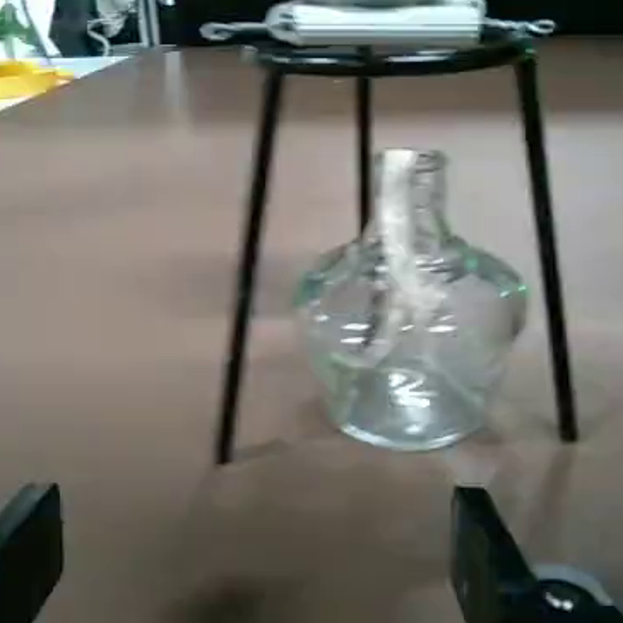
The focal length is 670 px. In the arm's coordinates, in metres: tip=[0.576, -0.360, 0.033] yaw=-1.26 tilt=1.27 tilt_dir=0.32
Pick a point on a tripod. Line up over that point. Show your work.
Tripod: pixel (538, 185)
Where the gripper would land: (271, 595)
Offset right in the picture ~ 0.083 m
Offset up in the picture ~ 0.073 m
Picture right, in the arm's axes = (cos(yaw), sin(yaw)) = (cos(-1.26), sin(-1.26)) = (0.306, -0.952)
Picture up, in the arm's axes = (-sin(yaw), cos(yaw)) = (0.952, 0.306)
Move = offset right * picture right + offset up * picture up = 0.083 * (0.306, -0.952) + 0.073 * (0.952, 0.306) = (0.095, -0.057) m
New position = tip + move = (0.576, -0.360) + (0.095, -0.057) = (0.671, -0.417) m
Distance to move = sqrt(0.095**2 + (-0.057)**2) = 0.111 m
Already lined up (within 0.02 m)? 0.111 >= 0.02, so no
